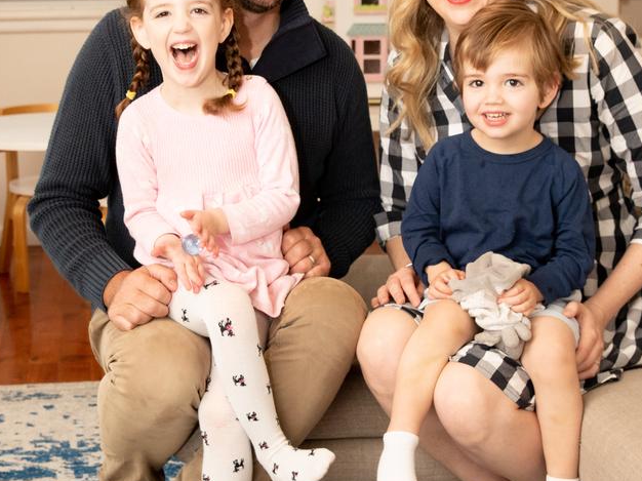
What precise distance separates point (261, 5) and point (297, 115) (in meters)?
0.20

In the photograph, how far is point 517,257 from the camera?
1.94 metres

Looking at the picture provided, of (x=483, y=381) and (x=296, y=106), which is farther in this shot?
(x=296, y=106)

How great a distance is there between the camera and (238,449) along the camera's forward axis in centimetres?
181

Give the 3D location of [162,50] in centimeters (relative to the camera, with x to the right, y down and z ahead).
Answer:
(-25, -30, 196)

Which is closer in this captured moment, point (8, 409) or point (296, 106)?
point (296, 106)

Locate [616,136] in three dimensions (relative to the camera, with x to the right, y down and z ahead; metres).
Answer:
(0.47, -0.17, 2.03)

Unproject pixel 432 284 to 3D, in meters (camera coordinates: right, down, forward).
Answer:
(0.17, 0.07, 1.94)

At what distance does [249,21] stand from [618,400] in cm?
93

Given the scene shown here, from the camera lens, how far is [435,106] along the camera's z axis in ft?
7.14

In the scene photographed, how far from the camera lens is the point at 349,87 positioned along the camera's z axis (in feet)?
7.46

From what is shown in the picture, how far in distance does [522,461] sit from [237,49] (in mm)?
801

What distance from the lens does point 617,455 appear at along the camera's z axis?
170cm

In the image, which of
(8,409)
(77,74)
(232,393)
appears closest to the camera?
(232,393)

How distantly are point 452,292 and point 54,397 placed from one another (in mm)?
1398

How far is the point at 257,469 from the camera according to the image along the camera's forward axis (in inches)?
73.3

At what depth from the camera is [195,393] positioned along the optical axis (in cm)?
181

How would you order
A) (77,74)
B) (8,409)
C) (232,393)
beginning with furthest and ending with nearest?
(8,409), (77,74), (232,393)

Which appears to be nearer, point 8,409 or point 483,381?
point 483,381

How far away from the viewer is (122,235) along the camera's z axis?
7.02 ft

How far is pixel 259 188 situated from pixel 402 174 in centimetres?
33

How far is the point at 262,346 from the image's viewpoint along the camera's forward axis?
1954mm

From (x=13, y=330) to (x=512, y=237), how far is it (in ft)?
6.66
